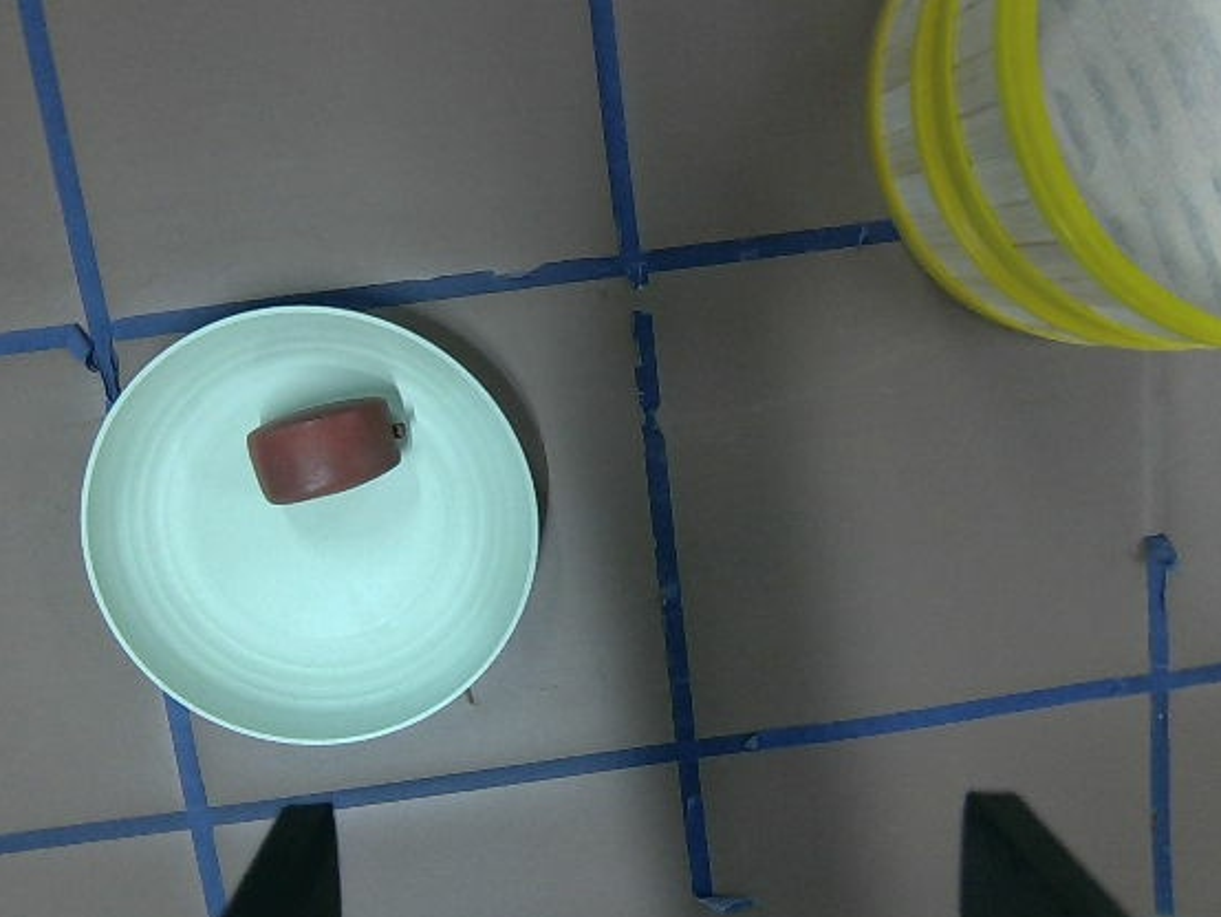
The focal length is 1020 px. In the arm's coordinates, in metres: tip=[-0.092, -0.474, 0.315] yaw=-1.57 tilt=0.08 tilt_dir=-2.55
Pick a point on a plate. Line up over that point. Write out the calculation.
Plate: pixel (314, 646)
Where the gripper would land: (558, 462)
Offset right in the image ≈ -0.118 m
Offset up in the image ≈ -0.086 m
Image right, in the arm's axes = (cos(yaw), sin(yaw)) = (cos(-1.57), sin(-1.57)) = (0.001, -1.000)
Image up, in the arm's axes = (-sin(yaw), cos(yaw)) = (1.000, 0.001)
Move = offset right × image right + offset up × image up = -0.118 × (0.001, -1.000) + (-0.086) × (1.000, 0.001) = (-0.086, 0.118) m
New position = tip + move = (-0.092, -0.474) + (-0.086, 0.118) = (-0.178, -0.356) m
Distance to move = √((-0.086)² + 0.118²) = 0.146 m
Lined up before moving (within 0.02 m)? 0.146 ≥ 0.02, so no
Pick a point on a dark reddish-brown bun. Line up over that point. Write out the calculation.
Dark reddish-brown bun: pixel (322, 452)
Where the gripper would land: (558, 462)
Offset right in the image ≈ -0.101 m
Offset up in the image ≈ 0.015 m
Image right, in the arm's axes = (cos(yaw), sin(yaw)) = (cos(-1.57), sin(-1.57)) = (0.001, -1.000)
Image up, in the arm's axes = (-sin(yaw), cos(yaw)) = (1.000, 0.001)
Move = offset right × image right + offset up × image up = -0.101 × (0.001, -1.000) + 0.015 × (1.000, 0.001) = (0.015, 0.101) m
New position = tip + move = (-0.092, -0.474) + (0.015, 0.101) = (-0.077, -0.373) m
Distance to move = √(0.015² + 0.101²) = 0.102 m
Lined up before moving (within 0.02 m)? 0.102 ≥ 0.02, so no
